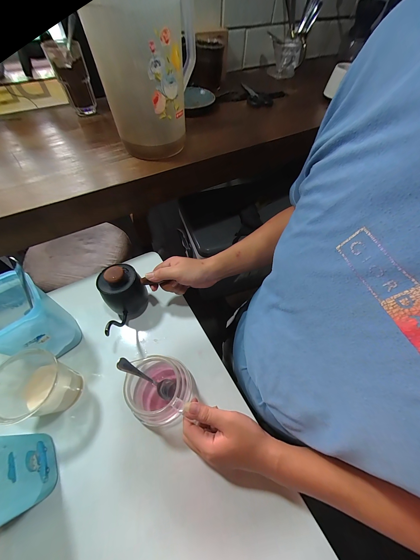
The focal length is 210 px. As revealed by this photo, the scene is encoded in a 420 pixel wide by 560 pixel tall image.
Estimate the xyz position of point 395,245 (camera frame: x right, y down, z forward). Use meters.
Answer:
(0.122, -0.023, 0.138)

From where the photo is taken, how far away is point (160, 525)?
0.955ft

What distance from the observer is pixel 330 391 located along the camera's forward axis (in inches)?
8.14

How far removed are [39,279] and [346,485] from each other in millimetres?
868

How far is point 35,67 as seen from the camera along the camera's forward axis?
579 mm

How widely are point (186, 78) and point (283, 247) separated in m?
0.438

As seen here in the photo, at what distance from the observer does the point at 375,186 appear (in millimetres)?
147

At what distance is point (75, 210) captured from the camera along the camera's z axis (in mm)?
413

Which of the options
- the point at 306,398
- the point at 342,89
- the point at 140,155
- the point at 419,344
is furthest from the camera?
the point at 140,155

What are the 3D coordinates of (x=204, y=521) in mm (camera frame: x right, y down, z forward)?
(-8, 338, 295)

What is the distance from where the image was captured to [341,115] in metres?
0.191

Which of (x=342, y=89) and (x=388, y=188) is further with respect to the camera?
(x=342, y=89)

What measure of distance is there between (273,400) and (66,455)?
32.5cm

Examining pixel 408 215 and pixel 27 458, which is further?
pixel 27 458

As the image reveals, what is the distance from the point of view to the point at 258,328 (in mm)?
306

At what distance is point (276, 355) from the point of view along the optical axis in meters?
0.267

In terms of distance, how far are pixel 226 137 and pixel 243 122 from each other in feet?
0.289

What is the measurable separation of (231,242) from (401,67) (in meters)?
0.573

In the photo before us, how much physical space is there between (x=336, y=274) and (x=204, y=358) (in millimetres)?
308

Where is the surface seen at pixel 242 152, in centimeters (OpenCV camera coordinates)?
(7.9, -30.6, 50.6)

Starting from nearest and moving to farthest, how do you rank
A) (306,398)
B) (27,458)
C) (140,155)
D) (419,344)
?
1. (419,344)
2. (306,398)
3. (27,458)
4. (140,155)

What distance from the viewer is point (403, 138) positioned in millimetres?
135

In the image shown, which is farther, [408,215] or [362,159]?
[362,159]
